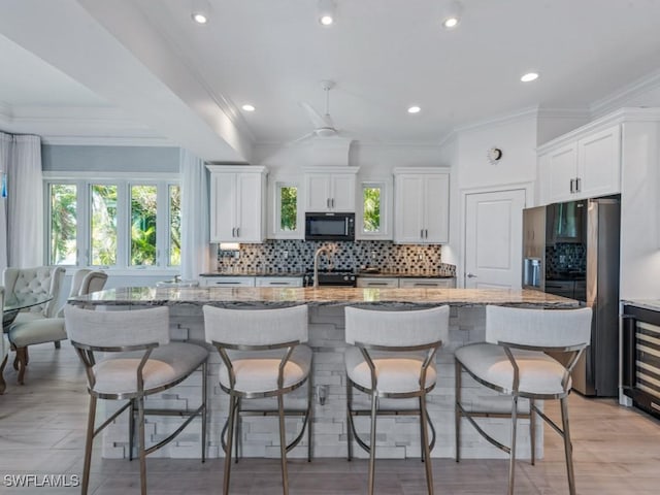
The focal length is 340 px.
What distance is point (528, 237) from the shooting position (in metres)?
3.51

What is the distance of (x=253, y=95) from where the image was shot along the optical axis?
3453 mm

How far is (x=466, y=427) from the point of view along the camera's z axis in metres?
2.14

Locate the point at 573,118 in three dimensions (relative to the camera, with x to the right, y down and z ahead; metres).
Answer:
(2.72, -1.44, 3.79)

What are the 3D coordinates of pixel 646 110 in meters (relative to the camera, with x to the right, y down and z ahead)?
(2.56, -1.11, 2.75)

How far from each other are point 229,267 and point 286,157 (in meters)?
1.86

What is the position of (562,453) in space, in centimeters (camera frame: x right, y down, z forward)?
(150, 132, 218)

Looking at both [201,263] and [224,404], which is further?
[201,263]

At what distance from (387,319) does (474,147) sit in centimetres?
345

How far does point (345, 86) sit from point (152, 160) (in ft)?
10.8

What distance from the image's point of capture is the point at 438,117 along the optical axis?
13.2 feet

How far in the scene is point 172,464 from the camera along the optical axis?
6.81 ft

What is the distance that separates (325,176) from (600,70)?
309cm

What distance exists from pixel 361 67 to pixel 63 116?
162 inches

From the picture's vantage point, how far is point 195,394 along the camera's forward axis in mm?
2135

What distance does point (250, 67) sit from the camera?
2.88 metres

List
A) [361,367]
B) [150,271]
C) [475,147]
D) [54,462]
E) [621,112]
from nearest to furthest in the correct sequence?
[361,367] → [54,462] → [621,112] → [475,147] → [150,271]

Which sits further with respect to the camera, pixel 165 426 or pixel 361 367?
pixel 165 426

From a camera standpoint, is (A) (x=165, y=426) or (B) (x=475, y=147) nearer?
(A) (x=165, y=426)

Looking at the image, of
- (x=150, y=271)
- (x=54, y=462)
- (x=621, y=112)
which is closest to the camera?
(x=54, y=462)

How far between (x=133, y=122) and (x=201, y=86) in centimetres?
217

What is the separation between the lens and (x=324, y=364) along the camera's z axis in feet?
7.05

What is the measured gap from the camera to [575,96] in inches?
137
